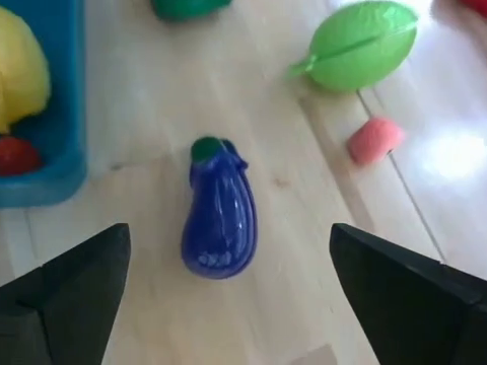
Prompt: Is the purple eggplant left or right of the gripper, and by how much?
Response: To line the gripper up with the purple eggplant, it needs to move 0.006 m left.

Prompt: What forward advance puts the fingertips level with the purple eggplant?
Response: The remaining forward travel before the fingers are even with the purple eggplant is 0.038 m.

